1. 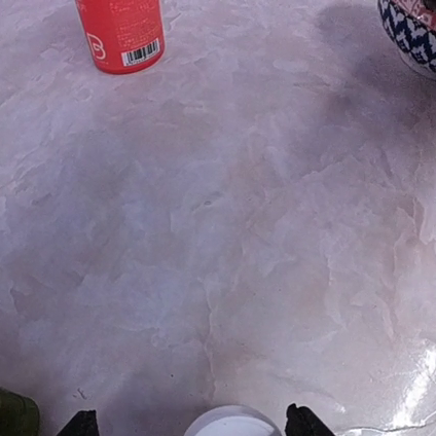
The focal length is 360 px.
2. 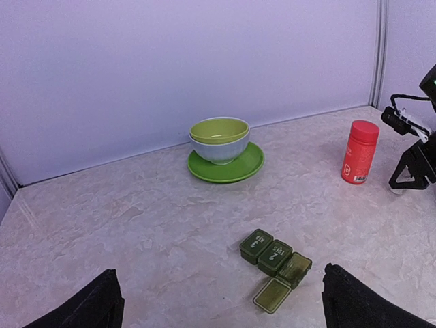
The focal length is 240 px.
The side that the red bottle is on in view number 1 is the left.
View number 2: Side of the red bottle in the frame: right.
